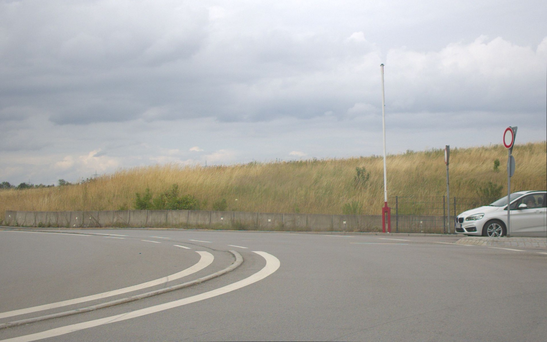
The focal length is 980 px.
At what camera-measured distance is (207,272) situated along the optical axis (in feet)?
53.6

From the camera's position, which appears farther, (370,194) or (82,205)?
(82,205)

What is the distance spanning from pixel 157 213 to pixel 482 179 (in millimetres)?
15436

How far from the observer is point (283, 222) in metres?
39.2

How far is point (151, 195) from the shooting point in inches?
1865

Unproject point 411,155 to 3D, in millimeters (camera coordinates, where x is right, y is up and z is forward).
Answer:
(8824, 760, 61456)

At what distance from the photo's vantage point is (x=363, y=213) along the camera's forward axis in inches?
1579

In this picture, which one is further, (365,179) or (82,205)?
(82,205)

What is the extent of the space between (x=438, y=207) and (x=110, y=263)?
2660 cm

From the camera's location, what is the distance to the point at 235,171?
4778cm

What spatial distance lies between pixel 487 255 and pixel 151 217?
72.5 ft

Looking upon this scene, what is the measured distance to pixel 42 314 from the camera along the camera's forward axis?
35.6ft

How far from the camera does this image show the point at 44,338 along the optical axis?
9.19 m

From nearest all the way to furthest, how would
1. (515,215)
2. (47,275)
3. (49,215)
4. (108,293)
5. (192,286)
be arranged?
(108,293), (192,286), (47,275), (515,215), (49,215)

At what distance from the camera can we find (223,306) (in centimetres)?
1166

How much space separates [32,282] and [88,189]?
38281 mm

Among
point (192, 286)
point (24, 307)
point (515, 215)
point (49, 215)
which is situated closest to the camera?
point (24, 307)

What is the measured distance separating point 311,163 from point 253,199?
10.3m

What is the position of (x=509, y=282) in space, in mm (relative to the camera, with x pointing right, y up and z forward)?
(3723, -1794, 15281)

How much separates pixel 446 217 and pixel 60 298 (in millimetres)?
27724

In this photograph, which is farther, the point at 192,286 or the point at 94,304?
the point at 192,286

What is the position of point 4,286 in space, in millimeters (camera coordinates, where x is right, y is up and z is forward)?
(-3744, -1658, 13689)

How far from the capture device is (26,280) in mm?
14580
